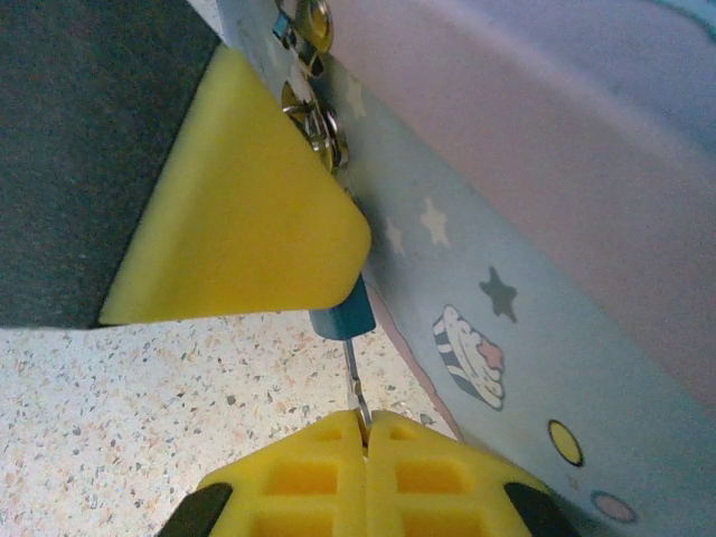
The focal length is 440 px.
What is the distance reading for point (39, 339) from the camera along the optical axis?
0.674ft

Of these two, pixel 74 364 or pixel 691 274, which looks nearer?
pixel 691 274

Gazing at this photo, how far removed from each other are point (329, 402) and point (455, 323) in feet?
0.294

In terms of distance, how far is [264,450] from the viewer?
74mm

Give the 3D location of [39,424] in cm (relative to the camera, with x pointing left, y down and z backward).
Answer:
(13.4, 6.3, -18.2)

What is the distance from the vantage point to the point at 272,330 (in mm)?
166

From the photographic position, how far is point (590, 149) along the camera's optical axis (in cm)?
3.7

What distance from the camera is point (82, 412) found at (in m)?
0.177

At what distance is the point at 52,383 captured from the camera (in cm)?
19.0

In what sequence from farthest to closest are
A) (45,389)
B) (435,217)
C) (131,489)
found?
(45,389) → (131,489) → (435,217)

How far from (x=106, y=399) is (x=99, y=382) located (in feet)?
0.034

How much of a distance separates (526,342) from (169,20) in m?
0.055

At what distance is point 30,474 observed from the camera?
171 millimetres

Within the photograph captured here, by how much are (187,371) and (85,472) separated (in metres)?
0.052

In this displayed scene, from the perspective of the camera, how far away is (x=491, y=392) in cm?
6.6

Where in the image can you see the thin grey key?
(354,378)

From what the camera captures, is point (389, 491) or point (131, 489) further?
point (131, 489)

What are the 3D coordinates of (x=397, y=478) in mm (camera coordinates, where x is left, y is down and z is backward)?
(-6, 33, -70)
